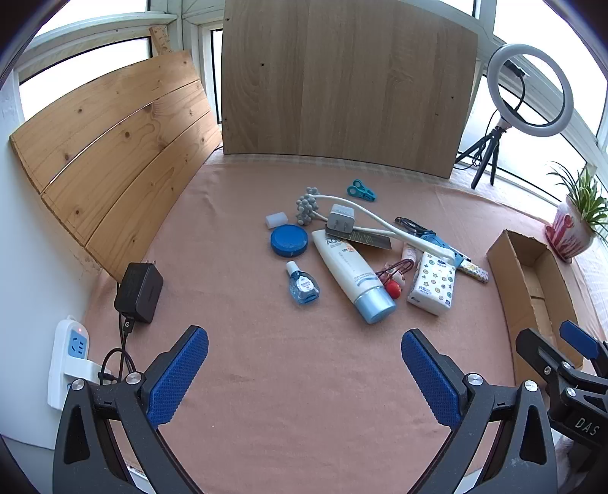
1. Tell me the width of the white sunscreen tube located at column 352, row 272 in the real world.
0.044 meters
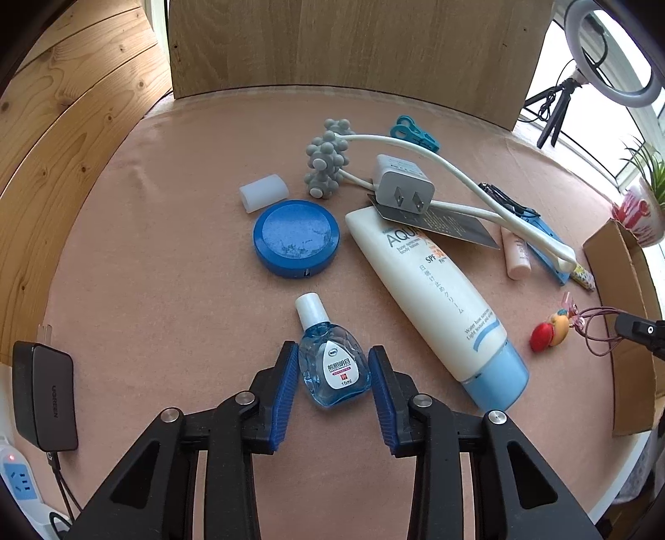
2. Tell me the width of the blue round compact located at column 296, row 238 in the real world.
0.049 meters
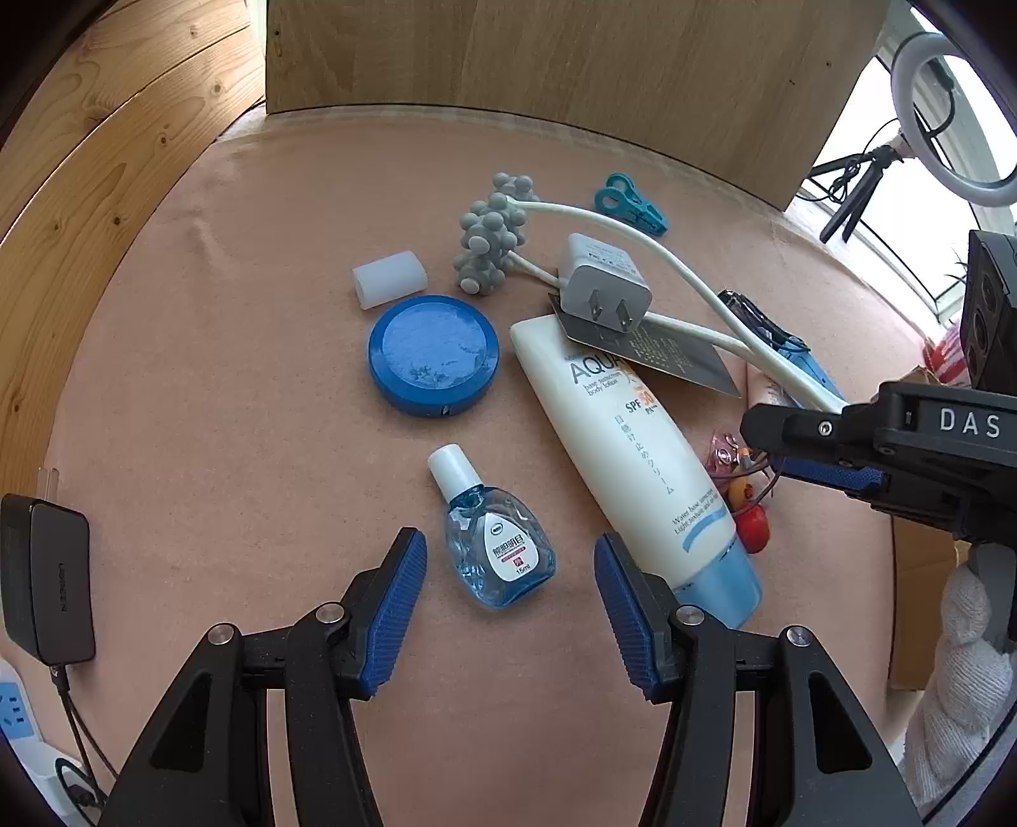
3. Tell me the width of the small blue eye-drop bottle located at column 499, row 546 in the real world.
0.027 meters
